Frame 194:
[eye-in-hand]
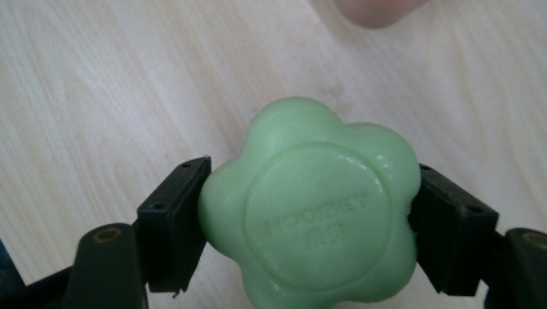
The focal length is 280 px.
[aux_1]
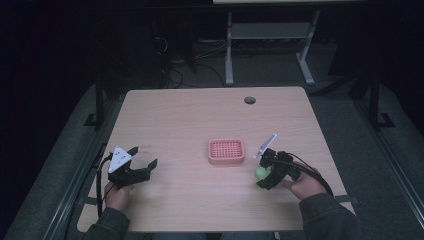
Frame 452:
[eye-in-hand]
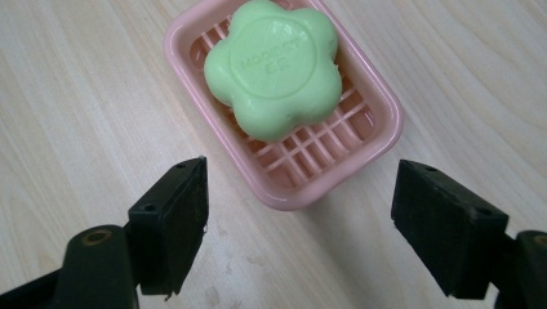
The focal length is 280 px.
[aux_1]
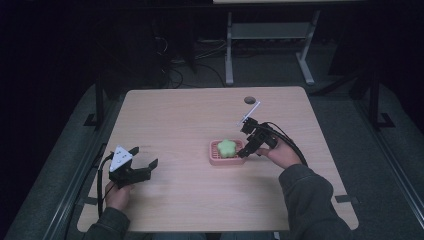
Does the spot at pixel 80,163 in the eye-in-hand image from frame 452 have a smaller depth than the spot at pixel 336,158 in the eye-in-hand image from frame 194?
no
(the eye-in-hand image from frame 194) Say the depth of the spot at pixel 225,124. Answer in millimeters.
146 millimeters
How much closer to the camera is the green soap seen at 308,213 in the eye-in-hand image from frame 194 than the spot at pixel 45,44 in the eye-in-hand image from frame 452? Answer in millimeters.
125 millimeters
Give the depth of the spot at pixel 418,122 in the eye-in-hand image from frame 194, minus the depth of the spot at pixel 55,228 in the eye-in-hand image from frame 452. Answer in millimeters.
-30 millimeters
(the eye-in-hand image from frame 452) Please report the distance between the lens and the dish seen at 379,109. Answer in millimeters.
142 millimeters
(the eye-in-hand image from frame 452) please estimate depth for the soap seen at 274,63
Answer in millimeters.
123 millimeters
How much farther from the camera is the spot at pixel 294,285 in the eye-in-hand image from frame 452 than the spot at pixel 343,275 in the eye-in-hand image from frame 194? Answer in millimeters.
92 millimeters
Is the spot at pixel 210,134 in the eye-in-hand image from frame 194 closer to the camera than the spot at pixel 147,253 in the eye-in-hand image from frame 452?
no
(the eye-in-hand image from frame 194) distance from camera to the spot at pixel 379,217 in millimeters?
68 millimeters
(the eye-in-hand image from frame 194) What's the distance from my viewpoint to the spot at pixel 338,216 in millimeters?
67 millimeters
